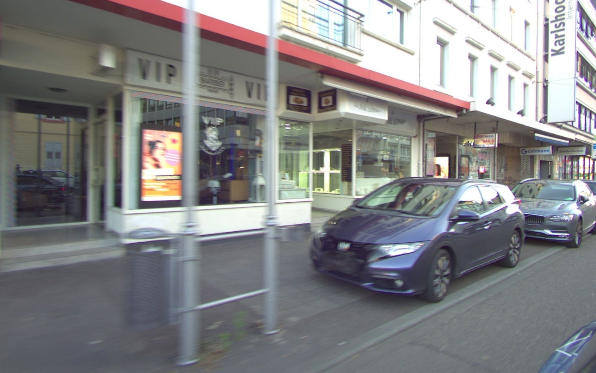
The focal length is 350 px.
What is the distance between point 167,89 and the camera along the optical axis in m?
6.18

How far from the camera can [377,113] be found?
8.68m

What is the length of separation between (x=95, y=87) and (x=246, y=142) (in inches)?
133

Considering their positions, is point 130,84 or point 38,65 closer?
point 38,65

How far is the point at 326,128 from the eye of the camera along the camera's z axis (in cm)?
1053

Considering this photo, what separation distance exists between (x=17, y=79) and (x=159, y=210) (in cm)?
303

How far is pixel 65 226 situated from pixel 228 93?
13.9 ft

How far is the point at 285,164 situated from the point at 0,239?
7.22m

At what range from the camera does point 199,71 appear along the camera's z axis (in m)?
2.78

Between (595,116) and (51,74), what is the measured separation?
3888cm

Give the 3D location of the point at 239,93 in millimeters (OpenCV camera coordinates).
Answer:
(-1188, -1824, 7109)

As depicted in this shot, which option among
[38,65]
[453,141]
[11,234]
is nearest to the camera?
[38,65]

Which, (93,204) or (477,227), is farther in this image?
(93,204)

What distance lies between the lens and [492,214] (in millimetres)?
5403

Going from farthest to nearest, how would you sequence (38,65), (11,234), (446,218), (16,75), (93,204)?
1. (93,204)
2. (11,234)
3. (16,75)
4. (38,65)
5. (446,218)

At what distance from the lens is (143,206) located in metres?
6.00

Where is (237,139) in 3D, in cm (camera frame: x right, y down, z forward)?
(-129, -97, 744)

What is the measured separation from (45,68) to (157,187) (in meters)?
2.40

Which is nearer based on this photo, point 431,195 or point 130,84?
point 130,84

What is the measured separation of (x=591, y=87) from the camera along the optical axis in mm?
30033

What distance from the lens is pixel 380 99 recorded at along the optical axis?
28.6ft

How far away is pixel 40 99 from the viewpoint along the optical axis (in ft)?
22.3

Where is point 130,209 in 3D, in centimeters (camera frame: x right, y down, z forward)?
(-282, 37, 583)
